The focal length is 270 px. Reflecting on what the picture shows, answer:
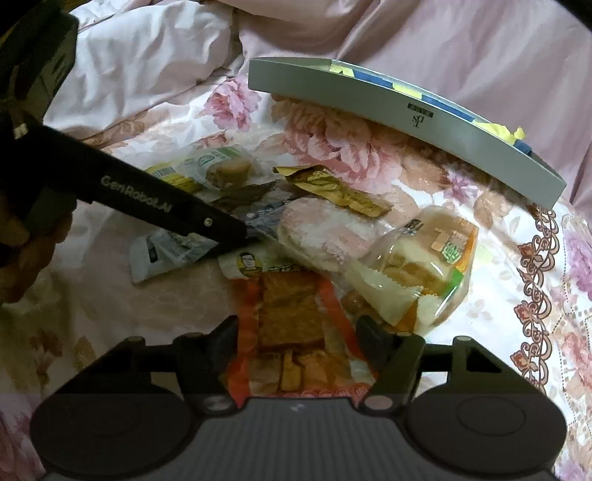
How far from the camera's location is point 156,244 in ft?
0.571

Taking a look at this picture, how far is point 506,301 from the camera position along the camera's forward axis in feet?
0.641

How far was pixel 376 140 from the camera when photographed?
0.268m

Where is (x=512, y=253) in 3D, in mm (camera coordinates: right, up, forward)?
(226, 4, 224)

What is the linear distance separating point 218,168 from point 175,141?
0.136m

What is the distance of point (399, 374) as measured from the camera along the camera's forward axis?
6.7cm

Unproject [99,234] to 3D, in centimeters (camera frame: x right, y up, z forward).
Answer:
(-15.0, 1.7, 16.6)

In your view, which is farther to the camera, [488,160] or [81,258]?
[488,160]

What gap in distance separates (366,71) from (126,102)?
0.392m

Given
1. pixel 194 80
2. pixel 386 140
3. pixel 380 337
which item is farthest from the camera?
pixel 194 80

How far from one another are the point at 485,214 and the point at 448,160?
6.8 centimetres

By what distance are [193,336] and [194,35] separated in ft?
1.430

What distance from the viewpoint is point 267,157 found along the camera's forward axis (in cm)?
28.7

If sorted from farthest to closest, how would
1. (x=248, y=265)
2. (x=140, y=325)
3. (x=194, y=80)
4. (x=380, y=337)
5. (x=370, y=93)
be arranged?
(x=194, y=80), (x=370, y=93), (x=248, y=265), (x=140, y=325), (x=380, y=337)

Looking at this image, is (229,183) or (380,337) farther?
(229,183)

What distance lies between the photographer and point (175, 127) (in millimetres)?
319

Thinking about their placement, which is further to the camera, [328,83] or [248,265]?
[328,83]

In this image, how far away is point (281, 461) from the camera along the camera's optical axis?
0.039m

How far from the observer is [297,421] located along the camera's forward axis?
0.164ft

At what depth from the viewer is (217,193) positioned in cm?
21.5

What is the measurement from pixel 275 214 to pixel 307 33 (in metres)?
0.407

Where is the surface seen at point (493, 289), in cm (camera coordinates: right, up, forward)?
(18.0, -3.0, 20.4)

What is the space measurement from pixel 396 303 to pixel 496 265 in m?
0.171
